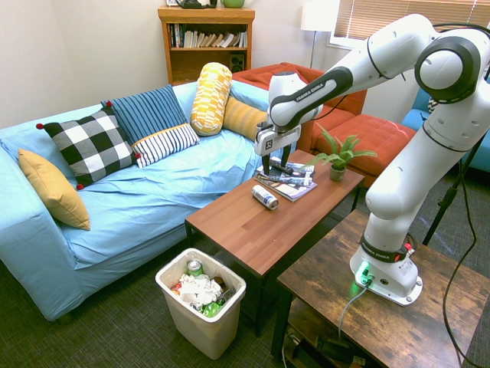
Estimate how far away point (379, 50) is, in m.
0.66
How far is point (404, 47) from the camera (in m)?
0.63
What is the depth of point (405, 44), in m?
0.63
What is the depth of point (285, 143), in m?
1.06
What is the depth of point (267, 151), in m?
1.01
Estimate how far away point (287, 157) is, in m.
1.12
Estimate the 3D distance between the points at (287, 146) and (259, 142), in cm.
15.0
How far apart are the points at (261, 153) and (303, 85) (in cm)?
24.6
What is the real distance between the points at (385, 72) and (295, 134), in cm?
42.4
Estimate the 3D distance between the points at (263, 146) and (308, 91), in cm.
26.5
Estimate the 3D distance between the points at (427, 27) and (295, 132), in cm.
51.4
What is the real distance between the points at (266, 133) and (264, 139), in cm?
2.5
